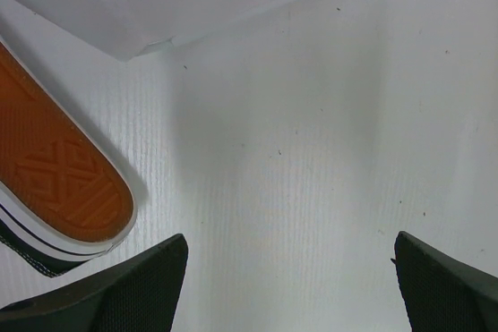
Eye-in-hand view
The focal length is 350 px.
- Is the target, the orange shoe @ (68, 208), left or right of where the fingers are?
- Pretty sure it's left.
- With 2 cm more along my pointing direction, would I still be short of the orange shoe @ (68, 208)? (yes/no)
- Yes.
